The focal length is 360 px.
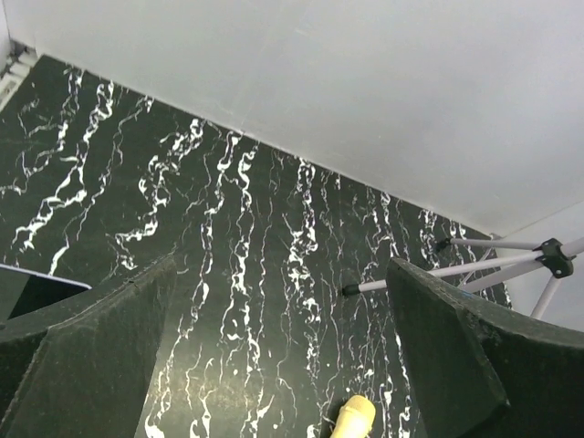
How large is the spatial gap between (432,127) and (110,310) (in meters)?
0.72

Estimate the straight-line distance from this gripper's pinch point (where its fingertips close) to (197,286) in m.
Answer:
0.41

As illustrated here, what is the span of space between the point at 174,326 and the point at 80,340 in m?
0.43

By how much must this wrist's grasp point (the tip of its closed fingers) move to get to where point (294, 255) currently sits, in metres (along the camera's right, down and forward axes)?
(0.018, 0.040, 0.486)

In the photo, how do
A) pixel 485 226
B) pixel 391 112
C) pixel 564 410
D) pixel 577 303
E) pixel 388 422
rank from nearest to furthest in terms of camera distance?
1. pixel 564 410
2. pixel 388 422
3. pixel 391 112
4. pixel 577 303
5. pixel 485 226

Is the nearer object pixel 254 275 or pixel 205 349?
pixel 205 349

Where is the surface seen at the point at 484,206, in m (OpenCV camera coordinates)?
(0.500, -0.038, 0.889)

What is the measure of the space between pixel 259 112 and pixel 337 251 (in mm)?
304

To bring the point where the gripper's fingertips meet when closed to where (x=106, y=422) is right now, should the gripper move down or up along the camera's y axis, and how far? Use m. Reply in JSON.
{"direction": "down", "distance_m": 0.035}

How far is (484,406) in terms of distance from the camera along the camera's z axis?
7.9cm

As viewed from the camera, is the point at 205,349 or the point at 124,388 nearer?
the point at 124,388

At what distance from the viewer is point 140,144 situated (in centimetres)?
59.4

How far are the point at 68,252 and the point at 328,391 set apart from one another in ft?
1.38

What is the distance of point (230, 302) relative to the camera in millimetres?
538

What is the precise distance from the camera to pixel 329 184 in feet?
2.52

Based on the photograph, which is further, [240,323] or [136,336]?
[240,323]

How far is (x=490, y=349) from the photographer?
7.7cm

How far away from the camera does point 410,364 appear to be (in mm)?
124

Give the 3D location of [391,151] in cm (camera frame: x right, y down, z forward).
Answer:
(22.5, -14.8, 75.3)

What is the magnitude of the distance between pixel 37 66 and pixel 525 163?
95.1 centimetres

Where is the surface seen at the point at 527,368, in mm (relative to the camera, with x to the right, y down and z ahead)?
(45, 27, 65)

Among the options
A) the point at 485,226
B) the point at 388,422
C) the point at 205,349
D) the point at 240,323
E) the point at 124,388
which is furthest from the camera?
the point at 485,226

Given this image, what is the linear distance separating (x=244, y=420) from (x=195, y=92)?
541mm

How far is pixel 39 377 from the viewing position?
67mm

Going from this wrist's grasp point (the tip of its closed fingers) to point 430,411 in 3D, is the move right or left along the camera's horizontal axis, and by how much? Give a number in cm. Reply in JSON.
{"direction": "right", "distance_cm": 4.6}

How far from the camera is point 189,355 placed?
475 millimetres

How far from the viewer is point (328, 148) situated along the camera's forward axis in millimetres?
749
